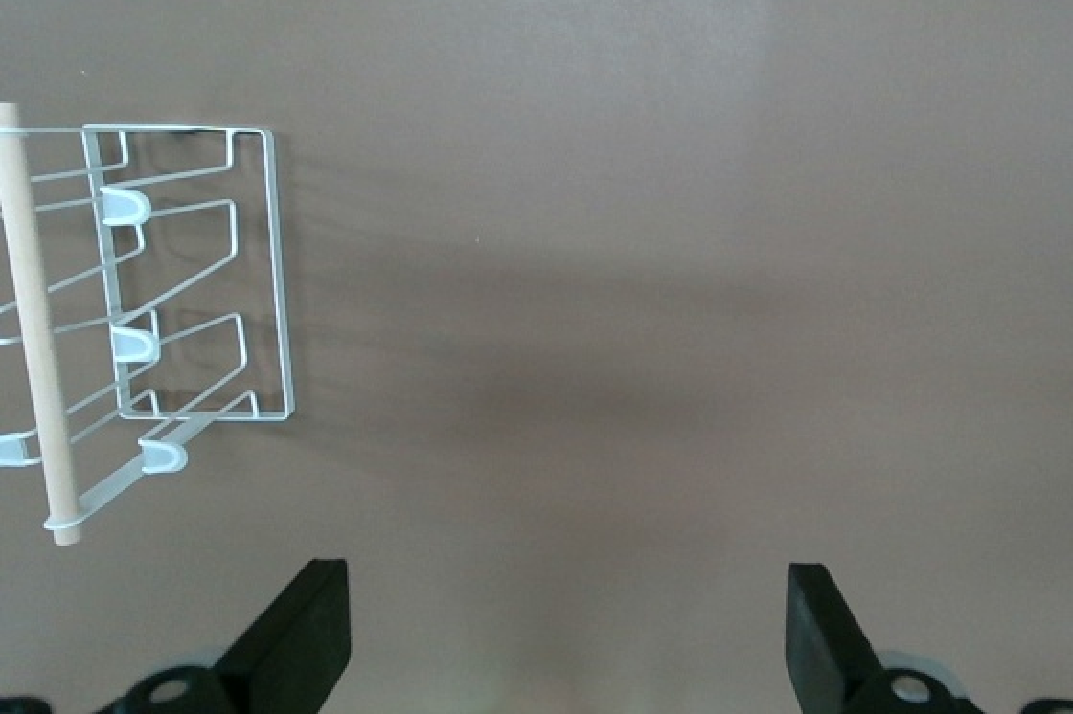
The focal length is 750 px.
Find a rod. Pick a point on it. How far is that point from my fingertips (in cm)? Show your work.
Where the fingertips would meet: pixel (572, 573), depth ≈ 16.4 cm
Rod: pixel (14, 171), depth ≈ 37.8 cm
Forward = object depth − fingertip depth = 37.8 − 16.4 = 21.4 cm
Right of the fingertips ≈ -30.0 cm
Down from the fingertips ≈ -12.5 cm
Total distance = √(forward² + right² + down²) = √(21.4² + (-30.0)² + (-12.5)²) = 38.9 cm
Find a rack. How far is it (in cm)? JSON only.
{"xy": [138, 209], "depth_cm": 40.5}
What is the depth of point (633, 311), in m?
0.580
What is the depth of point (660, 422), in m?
0.604
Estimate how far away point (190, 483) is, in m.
0.609
